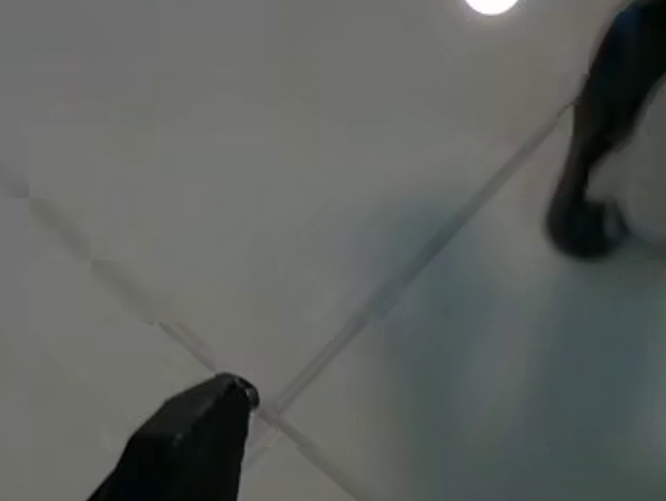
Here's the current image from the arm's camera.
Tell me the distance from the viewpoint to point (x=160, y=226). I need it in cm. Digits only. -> 66
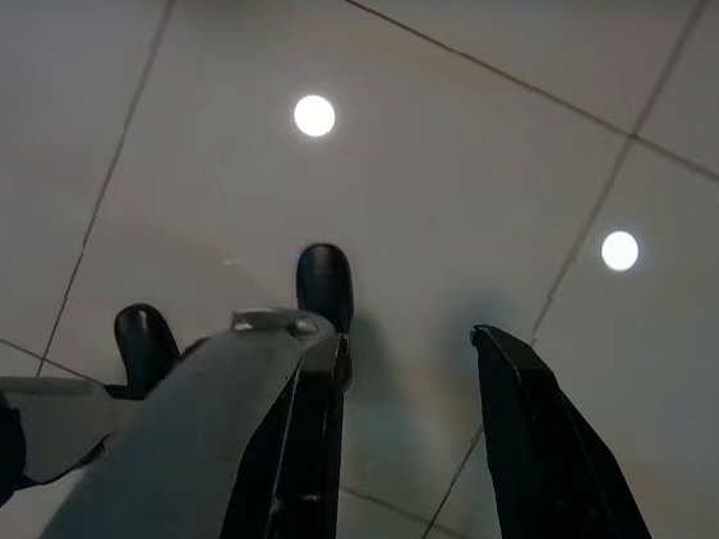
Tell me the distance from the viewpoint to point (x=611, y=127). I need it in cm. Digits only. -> 64
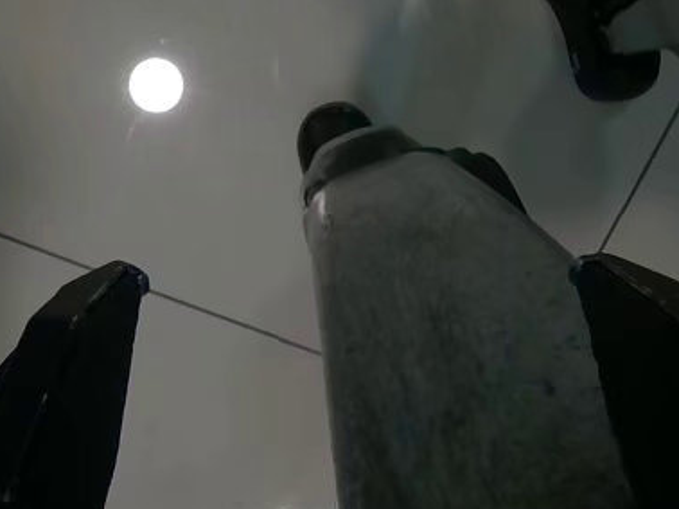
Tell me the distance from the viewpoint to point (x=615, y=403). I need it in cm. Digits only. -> 10
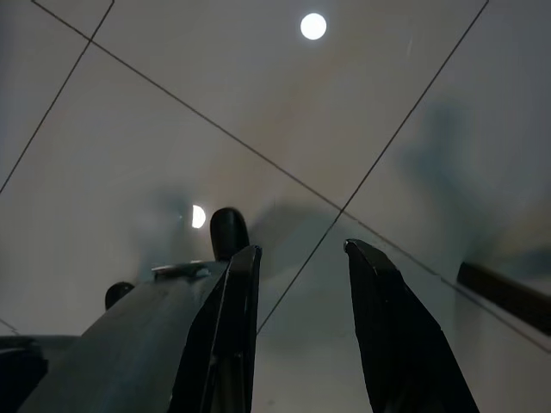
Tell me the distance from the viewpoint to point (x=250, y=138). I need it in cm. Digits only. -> 66
